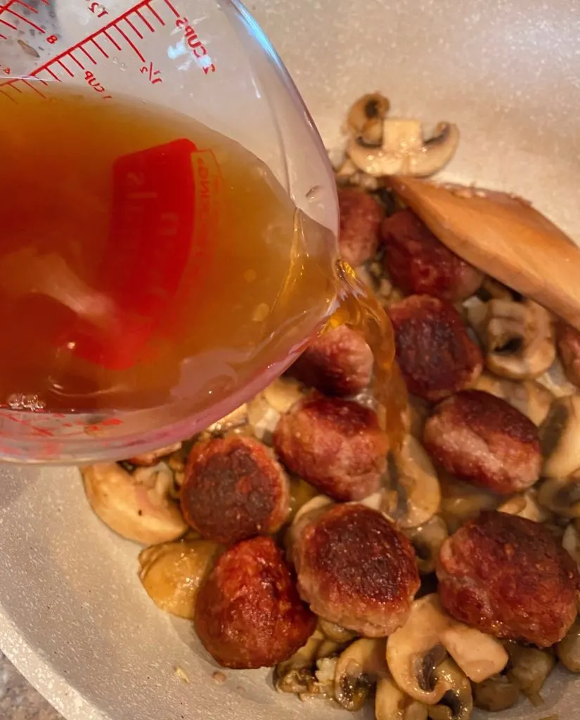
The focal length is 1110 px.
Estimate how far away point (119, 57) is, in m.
0.252
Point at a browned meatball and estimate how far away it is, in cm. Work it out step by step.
Location: (356, 568)
Opposite edges: (309, 513), (401, 624)
Apparent size = √((401 - 309)² + (624 - 513)²) = 144 px
True size ≈ 3.5 cm
Depth = focal length · true size / apparent size = 1110 · 3.5 / 144 = 27.0 cm
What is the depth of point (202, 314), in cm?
23.6
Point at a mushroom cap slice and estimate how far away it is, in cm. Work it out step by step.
Location: (451, 638)
Opposite edges: (387, 647), (506, 653)
Apparent size = √((506 - 387)² + (653 - 647)²) = 119 px
True size ≈ 3.0 cm
Depth = focal length · true size / apparent size = 1110 · 3.0 / 119 = 28.0 cm
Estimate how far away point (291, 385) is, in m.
0.305
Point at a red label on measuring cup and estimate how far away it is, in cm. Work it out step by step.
Location: (146, 247)
Opposite edges: (112, 368), (178, 140)
Apparent size = √((178 - 112)² + (368 - 140)²) = 237 px
True size ≈ 5.1 cm
Depth = focal length · true size / apparent size = 1110 · 5.1 / 237 = 23.9 cm
